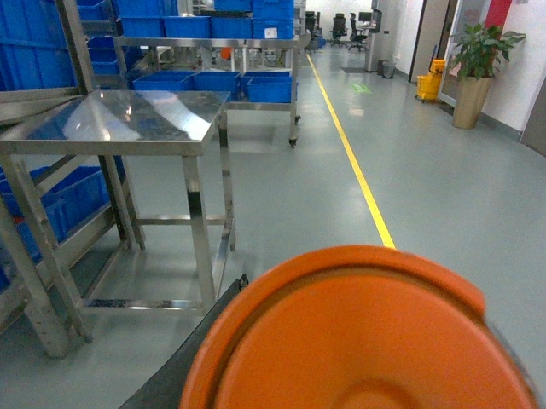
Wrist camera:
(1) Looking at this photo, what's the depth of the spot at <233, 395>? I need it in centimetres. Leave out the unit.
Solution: 8.6
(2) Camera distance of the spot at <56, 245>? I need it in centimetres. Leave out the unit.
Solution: 105.9
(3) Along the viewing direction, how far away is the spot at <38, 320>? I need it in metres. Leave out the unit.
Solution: 1.095
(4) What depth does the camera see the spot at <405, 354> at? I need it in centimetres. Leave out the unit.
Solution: 9.0
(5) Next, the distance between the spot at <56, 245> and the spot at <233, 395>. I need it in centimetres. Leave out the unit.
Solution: 118.7
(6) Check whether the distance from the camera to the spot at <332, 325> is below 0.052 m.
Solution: no
